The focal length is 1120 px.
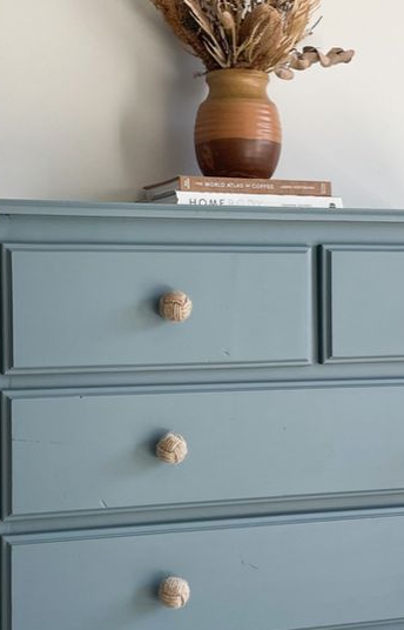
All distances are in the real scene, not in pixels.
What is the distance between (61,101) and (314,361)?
680 millimetres

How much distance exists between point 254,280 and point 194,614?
1.55 ft

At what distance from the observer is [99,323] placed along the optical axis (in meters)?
1.50

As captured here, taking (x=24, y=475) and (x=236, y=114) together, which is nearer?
(x=24, y=475)

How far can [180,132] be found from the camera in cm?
203

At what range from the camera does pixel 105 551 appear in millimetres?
1514

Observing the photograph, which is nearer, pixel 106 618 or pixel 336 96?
pixel 106 618

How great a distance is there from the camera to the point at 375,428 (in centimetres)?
164

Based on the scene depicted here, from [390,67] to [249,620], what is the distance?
43.9 inches

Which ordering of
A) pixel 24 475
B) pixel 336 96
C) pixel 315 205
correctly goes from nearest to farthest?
1. pixel 24 475
2. pixel 315 205
3. pixel 336 96

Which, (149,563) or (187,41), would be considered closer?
(149,563)

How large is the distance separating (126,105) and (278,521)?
0.81 metres

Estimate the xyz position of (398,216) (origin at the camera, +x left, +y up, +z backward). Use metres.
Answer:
(-0.28, 0.14, -1.62)

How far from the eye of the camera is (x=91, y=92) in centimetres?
197

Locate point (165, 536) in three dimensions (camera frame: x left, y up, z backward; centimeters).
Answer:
(5, -31, -154)

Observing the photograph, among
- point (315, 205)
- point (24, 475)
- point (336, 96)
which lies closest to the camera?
point (24, 475)

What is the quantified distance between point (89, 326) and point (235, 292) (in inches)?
8.4

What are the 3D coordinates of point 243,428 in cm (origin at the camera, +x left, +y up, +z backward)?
(-6, -16, -157)

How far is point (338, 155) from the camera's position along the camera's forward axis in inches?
83.7

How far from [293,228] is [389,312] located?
19cm

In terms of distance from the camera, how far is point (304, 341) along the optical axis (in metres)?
1.60

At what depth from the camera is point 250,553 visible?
1.58m

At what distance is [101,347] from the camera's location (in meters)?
1.50
